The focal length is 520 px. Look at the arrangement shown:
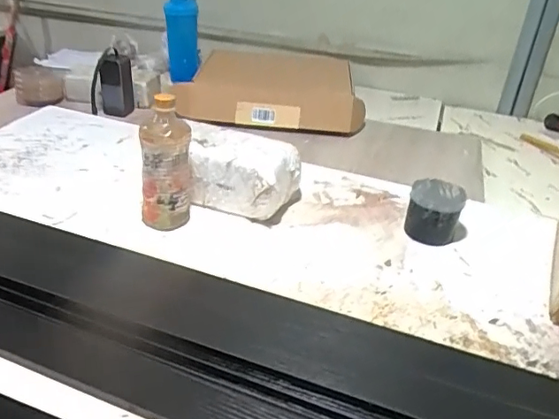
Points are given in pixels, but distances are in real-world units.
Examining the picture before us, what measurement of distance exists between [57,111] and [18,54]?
4.393 feet

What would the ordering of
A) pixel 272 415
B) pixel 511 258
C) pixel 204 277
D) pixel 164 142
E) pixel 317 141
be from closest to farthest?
pixel 272 415
pixel 204 277
pixel 164 142
pixel 511 258
pixel 317 141

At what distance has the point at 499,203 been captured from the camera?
960 millimetres

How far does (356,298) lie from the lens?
27.48 inches

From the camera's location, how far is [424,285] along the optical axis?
0.735 m

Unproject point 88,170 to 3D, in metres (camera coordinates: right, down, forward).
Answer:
(-0.364, -0.075, 0.973)

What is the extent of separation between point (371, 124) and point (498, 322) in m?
0.631

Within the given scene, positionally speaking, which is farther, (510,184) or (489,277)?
(510,184)

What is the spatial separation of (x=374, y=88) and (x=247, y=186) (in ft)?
2.407

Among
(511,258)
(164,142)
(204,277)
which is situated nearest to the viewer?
(204,277)

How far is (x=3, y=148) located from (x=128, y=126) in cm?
26.3

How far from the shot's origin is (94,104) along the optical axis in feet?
4.202

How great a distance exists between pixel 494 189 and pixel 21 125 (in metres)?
1.012

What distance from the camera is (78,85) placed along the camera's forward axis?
1.299 meters

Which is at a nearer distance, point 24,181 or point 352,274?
point 352,274

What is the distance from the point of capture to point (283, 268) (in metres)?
0.743

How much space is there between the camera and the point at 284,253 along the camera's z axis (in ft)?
2.526

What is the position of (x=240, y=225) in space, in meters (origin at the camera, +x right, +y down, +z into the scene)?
(-0.064, 0.026, 0.839)

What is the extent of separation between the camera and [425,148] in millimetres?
1102

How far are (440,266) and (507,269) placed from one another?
0.102 m

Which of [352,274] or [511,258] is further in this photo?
[511,258]

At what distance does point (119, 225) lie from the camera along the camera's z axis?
874 mm

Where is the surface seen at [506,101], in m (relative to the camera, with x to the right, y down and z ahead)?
(0.576, -0.276, 1.325)
